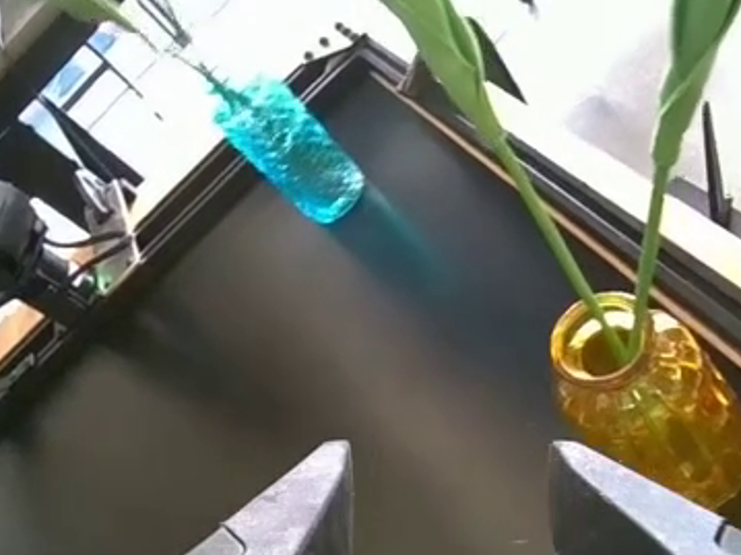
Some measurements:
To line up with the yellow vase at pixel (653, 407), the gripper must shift right.
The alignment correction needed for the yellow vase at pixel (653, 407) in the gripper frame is 3.0 in to the right and 1.6 in down.
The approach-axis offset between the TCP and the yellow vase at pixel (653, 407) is 4.4 in.
